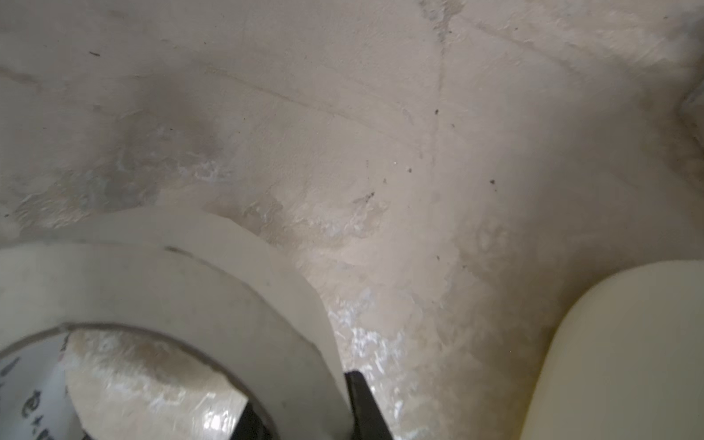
(1) Check whether the point at (x=330, y=427) lies at a greater depth than the point at (x=552, y=228).
Solution: nope
(2) depth of the point at (x=473, y=98)
Answer in meters. Roughly is fine. Digits only.
Solution: 0.17
(3) Distance of the point at (x=162, y=419) from camera < 0.07 meters?
Solution: nope
(4) Distance of the point at (x=131, y=72) from the lens, in meters? Roughly is fine. Digits only.
Solution: 0.13
(5) how about the point at (x=380, y=427), is it farther than 0.1 meters from the camera
Solution: nope
